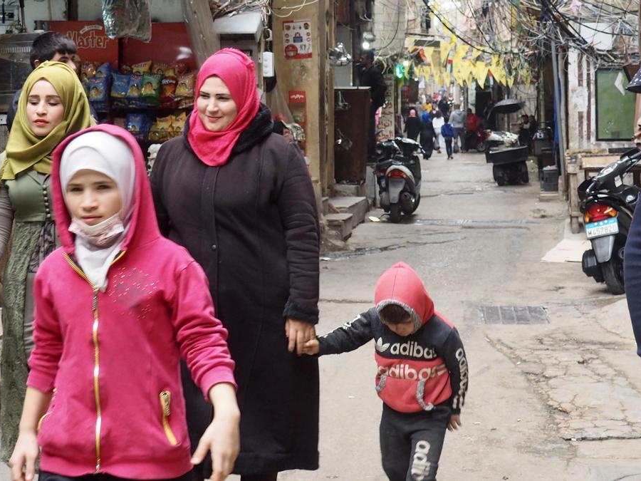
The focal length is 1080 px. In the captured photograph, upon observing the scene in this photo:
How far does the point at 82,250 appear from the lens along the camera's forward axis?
2.74 m

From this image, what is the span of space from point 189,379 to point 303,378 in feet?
1.43

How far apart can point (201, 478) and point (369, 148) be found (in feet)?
58.2

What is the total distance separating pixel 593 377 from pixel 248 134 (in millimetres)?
3819

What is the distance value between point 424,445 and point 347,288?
687 cm

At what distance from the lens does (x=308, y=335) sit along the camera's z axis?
3.88m

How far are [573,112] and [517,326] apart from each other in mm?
10293

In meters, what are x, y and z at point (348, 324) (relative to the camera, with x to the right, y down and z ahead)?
(0.11, 0.32, 4.15)

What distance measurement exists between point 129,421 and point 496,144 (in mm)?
24284

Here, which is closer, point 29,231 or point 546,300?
point 29,231

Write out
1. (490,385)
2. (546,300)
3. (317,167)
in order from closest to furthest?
(490,385) < (546,300) < (317,167)

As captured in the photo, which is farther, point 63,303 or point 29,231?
point 29,231

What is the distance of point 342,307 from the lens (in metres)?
9.78

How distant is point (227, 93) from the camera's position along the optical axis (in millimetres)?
3764

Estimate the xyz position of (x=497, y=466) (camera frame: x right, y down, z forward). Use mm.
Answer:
(861, 1099, 5219)

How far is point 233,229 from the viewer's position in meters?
3.80

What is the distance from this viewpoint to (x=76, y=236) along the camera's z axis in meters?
2.78

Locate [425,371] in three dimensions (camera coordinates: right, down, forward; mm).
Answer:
(393, 490, 4017)

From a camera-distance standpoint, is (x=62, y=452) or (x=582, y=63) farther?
(x=582, y=63)

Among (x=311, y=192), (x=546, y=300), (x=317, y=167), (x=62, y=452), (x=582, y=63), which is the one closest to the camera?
(x=62, y=452)

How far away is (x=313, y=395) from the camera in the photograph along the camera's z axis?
13.1ft

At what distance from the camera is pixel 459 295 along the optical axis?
10375mm

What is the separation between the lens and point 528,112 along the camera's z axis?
35659 millimetres
